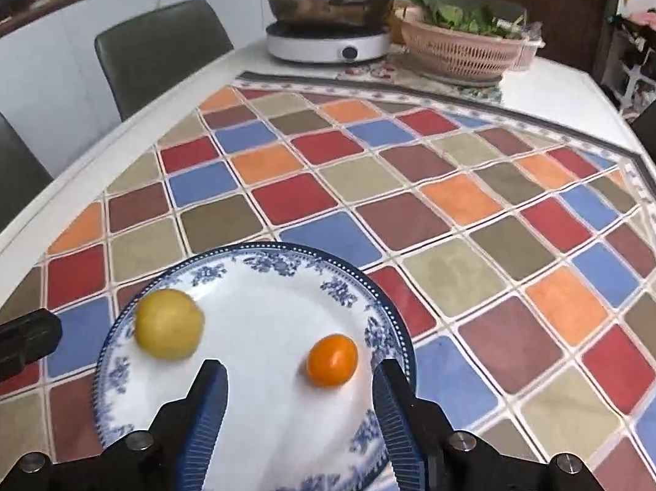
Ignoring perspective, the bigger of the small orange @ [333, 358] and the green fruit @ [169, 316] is the green fruit.
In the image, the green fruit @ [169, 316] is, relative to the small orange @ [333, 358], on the left.
